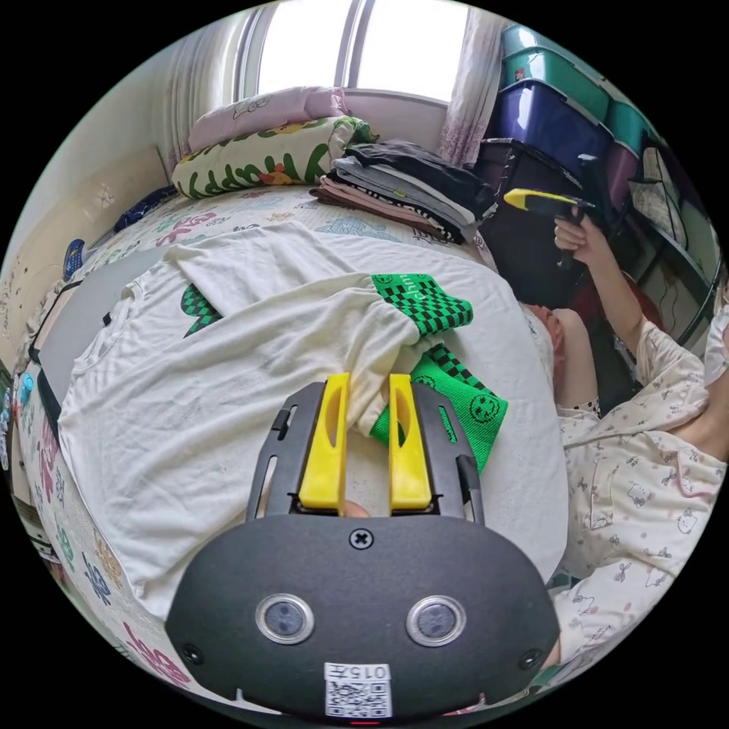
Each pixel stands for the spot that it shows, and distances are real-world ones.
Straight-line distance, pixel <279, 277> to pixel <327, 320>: 9 in.
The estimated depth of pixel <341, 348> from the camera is 15 in.
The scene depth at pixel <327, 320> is 15 in.
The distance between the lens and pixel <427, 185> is 30 in.
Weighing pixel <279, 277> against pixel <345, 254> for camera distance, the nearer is pixel <279, 277>.
